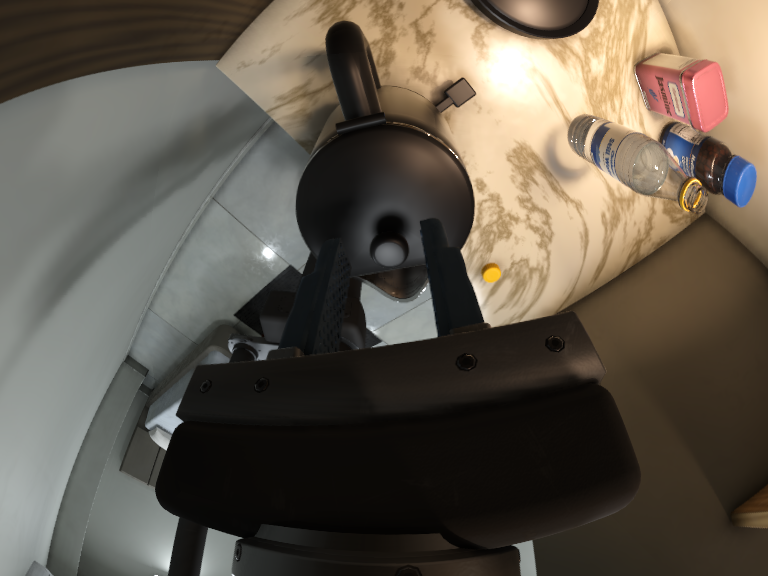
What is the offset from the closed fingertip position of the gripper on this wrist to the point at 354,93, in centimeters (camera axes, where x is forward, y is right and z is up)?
(-0.5, -1.7, 9.0)

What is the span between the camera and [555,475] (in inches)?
1.48

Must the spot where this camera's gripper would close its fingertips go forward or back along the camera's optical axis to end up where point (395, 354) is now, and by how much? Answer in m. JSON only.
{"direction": "back", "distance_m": 0.085}

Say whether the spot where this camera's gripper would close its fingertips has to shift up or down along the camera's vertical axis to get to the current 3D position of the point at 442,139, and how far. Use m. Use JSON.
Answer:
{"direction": "up", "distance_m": 0.071}

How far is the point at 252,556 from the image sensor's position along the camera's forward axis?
33 mm

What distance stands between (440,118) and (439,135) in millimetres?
86

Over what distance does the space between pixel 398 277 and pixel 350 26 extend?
192 millimetres

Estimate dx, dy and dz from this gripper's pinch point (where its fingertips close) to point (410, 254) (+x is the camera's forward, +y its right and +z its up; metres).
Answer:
(0.048, 0.018, 0.000)

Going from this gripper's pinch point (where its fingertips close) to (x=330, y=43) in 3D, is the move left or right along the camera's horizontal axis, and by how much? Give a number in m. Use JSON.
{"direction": "left", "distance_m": 0.031}

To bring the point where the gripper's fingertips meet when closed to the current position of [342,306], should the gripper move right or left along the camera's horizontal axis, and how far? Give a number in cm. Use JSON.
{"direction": "left", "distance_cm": 1.8}

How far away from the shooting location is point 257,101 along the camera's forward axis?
11.79 inches

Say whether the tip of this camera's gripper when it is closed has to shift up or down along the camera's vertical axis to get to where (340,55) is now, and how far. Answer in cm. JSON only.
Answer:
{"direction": "up", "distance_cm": 10.9}

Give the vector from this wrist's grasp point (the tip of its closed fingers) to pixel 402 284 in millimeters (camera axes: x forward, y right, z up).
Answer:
(93, 15, -19)

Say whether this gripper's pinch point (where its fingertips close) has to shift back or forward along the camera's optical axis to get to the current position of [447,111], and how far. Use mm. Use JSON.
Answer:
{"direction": "forward", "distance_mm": 159}

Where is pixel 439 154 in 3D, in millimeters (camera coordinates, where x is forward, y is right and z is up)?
(160, 32, 77)

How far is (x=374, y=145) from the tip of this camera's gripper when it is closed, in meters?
0.058

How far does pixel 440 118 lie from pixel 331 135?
12.0 cm

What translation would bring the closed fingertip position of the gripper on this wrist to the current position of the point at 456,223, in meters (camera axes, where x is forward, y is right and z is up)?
(0.033, 0.047, 0.019)

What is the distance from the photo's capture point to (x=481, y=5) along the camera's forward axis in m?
0.210

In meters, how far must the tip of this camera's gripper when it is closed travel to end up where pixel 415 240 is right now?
0.045
